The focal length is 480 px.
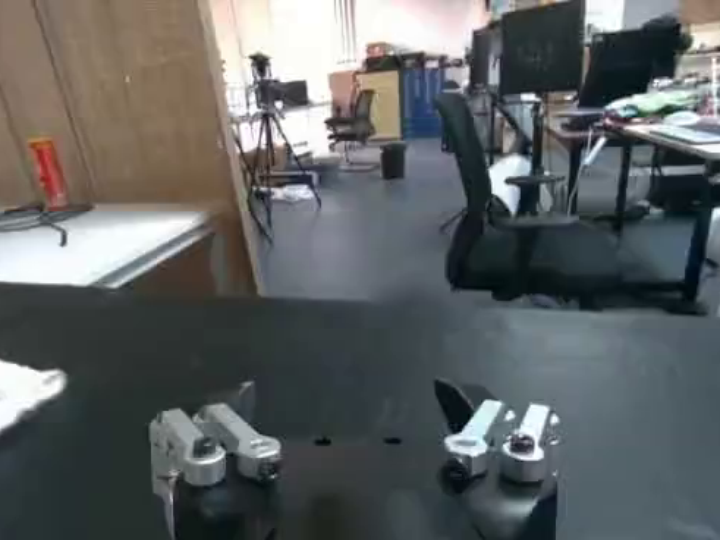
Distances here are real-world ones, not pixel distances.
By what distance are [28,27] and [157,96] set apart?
481 millimetres

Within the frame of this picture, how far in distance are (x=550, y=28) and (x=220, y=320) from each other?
202.4 cm

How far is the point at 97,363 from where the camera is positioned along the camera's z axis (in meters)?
0.54

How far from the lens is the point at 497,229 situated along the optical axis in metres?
1.61

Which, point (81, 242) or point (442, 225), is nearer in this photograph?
point (81, 242)

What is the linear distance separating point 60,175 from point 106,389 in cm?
128.9

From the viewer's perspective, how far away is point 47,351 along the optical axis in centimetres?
56.5

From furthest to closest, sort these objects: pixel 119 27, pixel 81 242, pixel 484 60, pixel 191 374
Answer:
1. pixel 484 60
2. pixel 119 27
3. pixel 81 242
4. pixel 191 374

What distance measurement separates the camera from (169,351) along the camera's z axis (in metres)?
0.55

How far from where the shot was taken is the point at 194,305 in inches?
26.22

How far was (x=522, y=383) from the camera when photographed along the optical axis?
1.484 ft

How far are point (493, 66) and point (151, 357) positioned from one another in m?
3.08

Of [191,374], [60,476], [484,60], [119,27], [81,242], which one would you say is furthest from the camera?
[484,60]

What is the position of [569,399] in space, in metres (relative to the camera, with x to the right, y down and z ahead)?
(0.181, 0.113, 0.426)

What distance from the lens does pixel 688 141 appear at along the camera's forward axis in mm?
1407

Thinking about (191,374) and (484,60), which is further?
(484,60)

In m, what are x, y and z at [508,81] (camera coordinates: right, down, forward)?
(0.661, -0.846, 2.205)

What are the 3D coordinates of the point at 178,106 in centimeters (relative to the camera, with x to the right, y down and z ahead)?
(-54.3, -48.7, 139.1)

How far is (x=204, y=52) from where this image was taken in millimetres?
1275

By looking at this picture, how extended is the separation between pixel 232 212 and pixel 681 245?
2594 millimetres

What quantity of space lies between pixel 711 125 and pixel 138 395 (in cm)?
179.8

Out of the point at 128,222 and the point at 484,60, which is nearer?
the point at 128,222

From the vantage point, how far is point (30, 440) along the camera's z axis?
41.0cm
